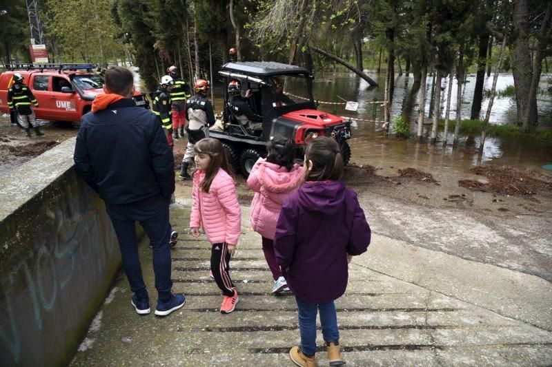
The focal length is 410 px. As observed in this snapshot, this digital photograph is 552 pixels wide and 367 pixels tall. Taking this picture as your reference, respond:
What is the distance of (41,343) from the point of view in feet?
7.36

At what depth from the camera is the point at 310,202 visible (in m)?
2.27

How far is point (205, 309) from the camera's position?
323 centimetres

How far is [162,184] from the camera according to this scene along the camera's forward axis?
2775mm

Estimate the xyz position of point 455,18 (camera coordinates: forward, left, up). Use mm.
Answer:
(10477, -4538, 4197)

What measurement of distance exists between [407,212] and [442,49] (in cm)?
666

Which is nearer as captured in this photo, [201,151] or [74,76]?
[201,151]

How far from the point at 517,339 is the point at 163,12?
58.3ft

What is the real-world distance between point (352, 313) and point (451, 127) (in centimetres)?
1349

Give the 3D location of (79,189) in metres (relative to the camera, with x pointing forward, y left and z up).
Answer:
(2.97, 1.41, -0.04)

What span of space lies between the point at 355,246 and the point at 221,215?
1.11 m

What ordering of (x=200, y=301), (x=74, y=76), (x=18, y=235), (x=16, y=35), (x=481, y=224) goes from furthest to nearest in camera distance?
1. (x=16, y=35)
2. (x=74, y=76)
3. (x=481, y=224)
4. (x=200, y=301)
5. (x=18, y=235)

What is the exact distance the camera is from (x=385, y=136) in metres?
13.4

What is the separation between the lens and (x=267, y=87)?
7.43 m

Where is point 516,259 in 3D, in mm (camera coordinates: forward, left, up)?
(4605, -2679, -846)

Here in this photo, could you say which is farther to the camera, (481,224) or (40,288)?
(481,224)

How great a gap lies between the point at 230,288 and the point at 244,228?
1.97 m

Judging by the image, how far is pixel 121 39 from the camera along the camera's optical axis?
28719 millimetres

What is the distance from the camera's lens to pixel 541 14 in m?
14.2

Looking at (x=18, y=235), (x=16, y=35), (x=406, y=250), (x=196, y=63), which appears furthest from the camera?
(x=16, y=35)

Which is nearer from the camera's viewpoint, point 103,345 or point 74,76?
point 103,345

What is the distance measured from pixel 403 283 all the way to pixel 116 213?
2.59 m

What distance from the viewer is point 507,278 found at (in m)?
4.03
